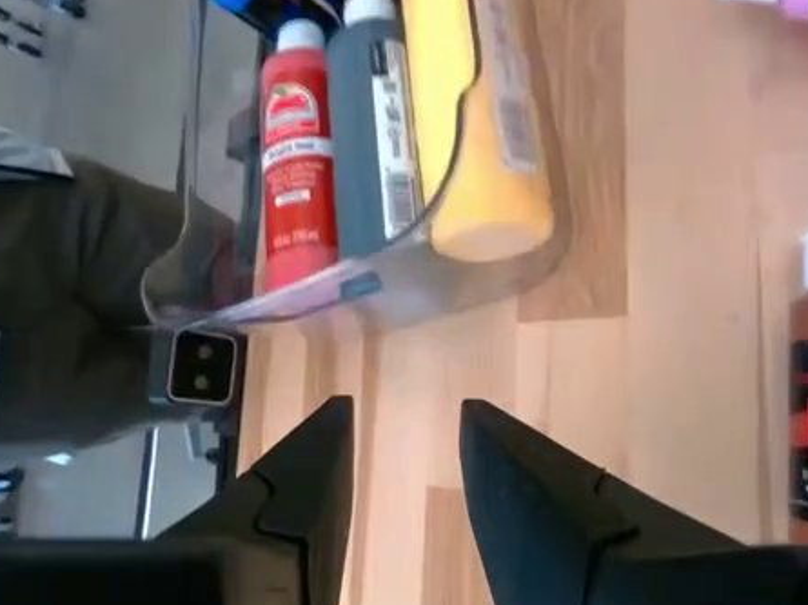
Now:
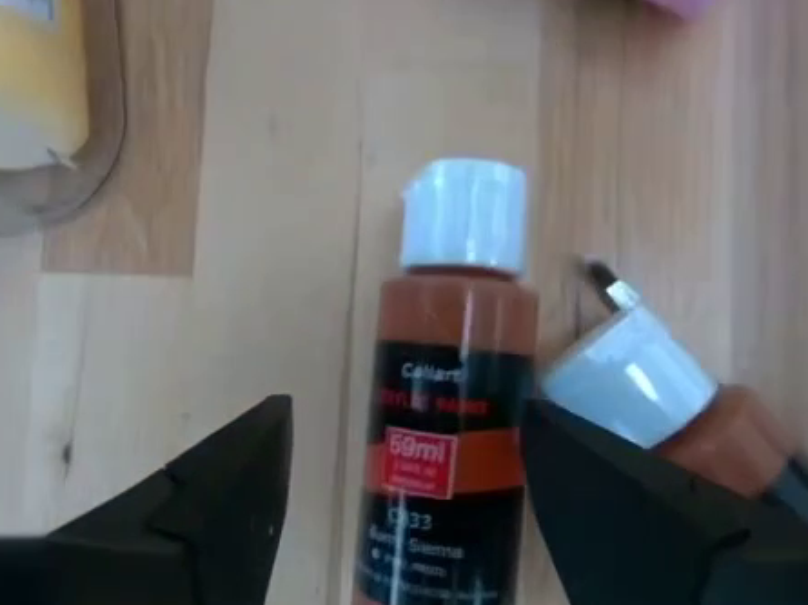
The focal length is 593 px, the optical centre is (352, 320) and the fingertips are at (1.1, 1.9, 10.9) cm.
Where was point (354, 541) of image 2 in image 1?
[786, 483]
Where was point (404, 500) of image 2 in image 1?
out of view
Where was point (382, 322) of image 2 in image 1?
[792, 329]
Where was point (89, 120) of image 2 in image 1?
[552, 222]
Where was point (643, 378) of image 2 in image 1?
out of view
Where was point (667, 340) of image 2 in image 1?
out of view
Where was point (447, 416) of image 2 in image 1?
out of view
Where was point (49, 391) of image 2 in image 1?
[529, 401]
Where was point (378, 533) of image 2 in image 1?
out of view
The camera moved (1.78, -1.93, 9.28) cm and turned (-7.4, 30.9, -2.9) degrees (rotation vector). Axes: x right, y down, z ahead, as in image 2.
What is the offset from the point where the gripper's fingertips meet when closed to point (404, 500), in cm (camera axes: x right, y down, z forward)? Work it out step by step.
Same point in image 1: out of view, so can't triangulate
Estimated depth ≈ 11.1 cm
Right of the camera = (x - centre x) × depth / focal length = (404 - 352) × 11.1 / 593 = 1.0 cm
Down from the camera = (y - centre y) × depth / focal length = (500 - 320) × 11.1 / 593 = 3.4 cm
Offset = (right, down, depth) - fingertips = (1.0, 3.4, 11.1) - (1.1, 1.9, 10.9) = (-0.1, 1.5, 0.2) cm
If I closed now, would that point be between the fingertips? maybe
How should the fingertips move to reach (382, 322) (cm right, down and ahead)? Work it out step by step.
Same point in image 1: (792, 329)
Lens distortion: small
Without the rotation = (792, 329) rotated by (7.4, -30.9, 2.9) degrees = (413, 267)
Parallax in y = 267 - 322 = -55 px
Pixels from centre = 267 - 320 = -53 px
Depth = (focal length × move down - pixels from centre × move ahead) / parallax = (593 × (-1.93) - (-53) × 9.28) / (-55) = (-1144.49 - (-491.84)) / (-55) = -652.65 / (-55) = 11.9 cm
Right of the camera = (x - centre x) × depth / focal length = (382 - 352) × 11.9 / 593 = 0.6 cm
Down from the camera = (y - centre y) × depth / focal length = (322 - 320) × 11.9 / 593 = 0.0 cm
Offset = (right, down, depth) - fingertips = (0.6, 0.0, 11.9) - (1.1, 1.9, 10.9) = (-0.5, -1.9, 1.0) cm
If I closed now, would that point be between the fingertips? maybe
